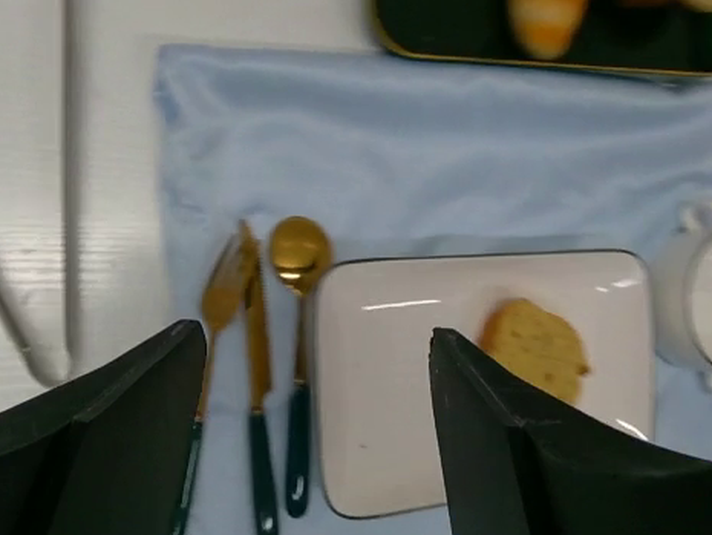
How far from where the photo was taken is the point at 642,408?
1.412 ft

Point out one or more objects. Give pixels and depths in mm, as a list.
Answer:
- fork [219, 302]: 345 mm

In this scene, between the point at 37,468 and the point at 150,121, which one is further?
the point at 150,121

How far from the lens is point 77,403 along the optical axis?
0.091 m

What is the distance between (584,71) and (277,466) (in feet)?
1.112

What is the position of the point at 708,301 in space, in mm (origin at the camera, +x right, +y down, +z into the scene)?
(270, 26, 466)

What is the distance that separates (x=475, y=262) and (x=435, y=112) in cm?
10.1

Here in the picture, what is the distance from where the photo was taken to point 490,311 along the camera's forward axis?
0.397 metres

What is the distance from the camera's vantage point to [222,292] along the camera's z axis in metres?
0.346

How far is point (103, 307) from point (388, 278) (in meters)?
0.165

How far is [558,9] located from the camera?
40.3 centimetres

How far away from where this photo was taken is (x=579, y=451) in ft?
0.239

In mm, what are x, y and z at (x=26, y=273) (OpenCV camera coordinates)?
(-178, 3, 318)

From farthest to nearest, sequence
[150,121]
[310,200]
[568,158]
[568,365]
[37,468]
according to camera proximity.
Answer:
1. [568,158]
2. [568,365]
3. [310,200]
4. [150,121]
5. [37,468]

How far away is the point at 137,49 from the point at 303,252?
0.151 m

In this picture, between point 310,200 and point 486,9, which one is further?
point 486,9

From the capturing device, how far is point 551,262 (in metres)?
0.406

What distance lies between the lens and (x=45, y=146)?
32.2 cm
